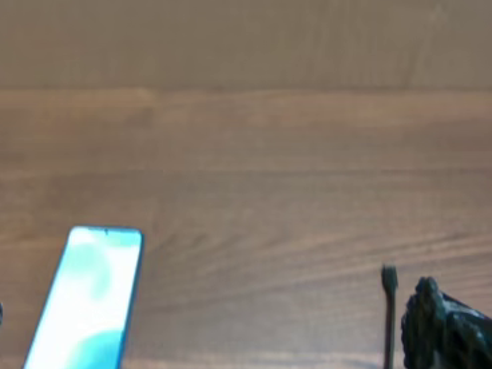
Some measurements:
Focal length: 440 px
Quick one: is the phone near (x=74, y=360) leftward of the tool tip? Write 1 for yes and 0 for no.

1

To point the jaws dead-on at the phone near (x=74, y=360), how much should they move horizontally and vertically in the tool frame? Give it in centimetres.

10.5cm left, 22.6cm down

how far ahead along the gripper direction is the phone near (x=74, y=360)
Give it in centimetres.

16.6cm

